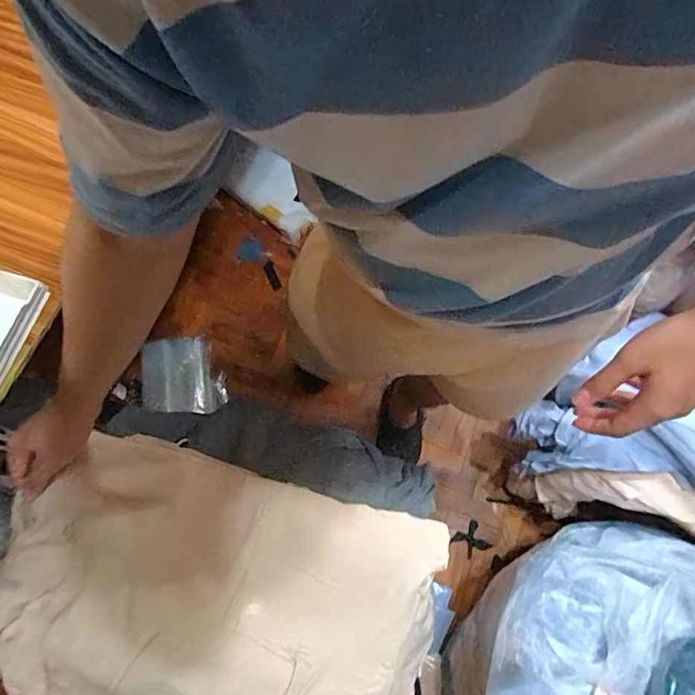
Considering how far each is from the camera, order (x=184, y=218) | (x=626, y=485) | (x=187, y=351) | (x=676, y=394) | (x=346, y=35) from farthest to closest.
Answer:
(x=187, y=351) → (x=626, y=485) → (x=676, y=394) → (x=184, y=218) → (x=346, y=35)

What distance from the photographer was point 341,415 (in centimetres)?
131.0

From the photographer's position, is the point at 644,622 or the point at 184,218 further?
the point at 644,622

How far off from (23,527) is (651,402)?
0.695 m

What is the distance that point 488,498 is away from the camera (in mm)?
1245

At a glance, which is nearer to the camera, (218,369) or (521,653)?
(521,653)

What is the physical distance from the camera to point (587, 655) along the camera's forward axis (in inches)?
28.01

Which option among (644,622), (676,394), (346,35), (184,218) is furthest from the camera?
(644,622)

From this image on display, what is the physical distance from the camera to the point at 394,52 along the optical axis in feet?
0.706

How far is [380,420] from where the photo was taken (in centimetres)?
129.7

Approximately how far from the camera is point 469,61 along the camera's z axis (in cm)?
21.4

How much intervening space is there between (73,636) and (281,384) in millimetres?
818

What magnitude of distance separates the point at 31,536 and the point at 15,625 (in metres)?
0.108

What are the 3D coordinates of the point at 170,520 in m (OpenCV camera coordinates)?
(-0.237, 0.233, 0.645)

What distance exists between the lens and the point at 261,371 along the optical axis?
1329 mm

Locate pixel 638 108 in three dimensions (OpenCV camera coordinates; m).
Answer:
(0.128, -0.105, 0.230)

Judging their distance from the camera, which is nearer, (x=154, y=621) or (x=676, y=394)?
(x=676, y=394)

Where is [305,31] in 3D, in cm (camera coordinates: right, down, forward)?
(-1.8, -13.1, 21.2)

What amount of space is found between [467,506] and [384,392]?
35.7 centimetres

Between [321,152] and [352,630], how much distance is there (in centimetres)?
55.7

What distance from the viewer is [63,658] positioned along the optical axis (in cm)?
56.5

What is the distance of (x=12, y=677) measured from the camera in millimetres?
577

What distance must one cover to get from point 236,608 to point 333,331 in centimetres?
36.9
